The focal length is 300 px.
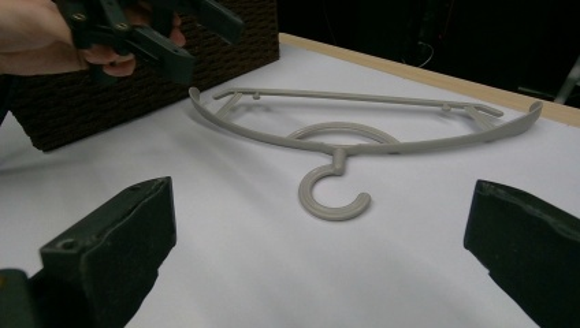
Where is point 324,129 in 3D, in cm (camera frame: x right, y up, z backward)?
(4.1, 4.1, -34.7)

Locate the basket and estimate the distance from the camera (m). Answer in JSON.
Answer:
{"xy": [137, 89], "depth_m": 0.383}

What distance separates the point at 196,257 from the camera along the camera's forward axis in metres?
0.230

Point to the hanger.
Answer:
(342, 137)

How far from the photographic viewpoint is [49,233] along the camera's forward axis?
26.0 centimetres

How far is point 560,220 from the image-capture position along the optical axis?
0.214 feet

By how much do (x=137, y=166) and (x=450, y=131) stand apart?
0.347 meters

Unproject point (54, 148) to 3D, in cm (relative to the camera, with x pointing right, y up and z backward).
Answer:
(-28.3, 1.9, -35.5)

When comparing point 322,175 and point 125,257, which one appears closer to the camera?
point 125,257

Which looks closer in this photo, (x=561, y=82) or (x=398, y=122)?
(x=398, y=122)

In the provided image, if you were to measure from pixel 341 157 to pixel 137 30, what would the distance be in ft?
0.651

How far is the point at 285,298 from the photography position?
200mm

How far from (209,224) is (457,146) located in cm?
25.9

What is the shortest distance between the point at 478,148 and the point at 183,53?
11.48 inches

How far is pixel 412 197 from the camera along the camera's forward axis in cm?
26.0

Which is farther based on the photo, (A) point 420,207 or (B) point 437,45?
(B) point 437,45

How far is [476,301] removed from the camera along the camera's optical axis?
0.189 metres

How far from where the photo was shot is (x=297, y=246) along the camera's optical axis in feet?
0.757

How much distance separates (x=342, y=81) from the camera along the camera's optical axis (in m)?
0.445
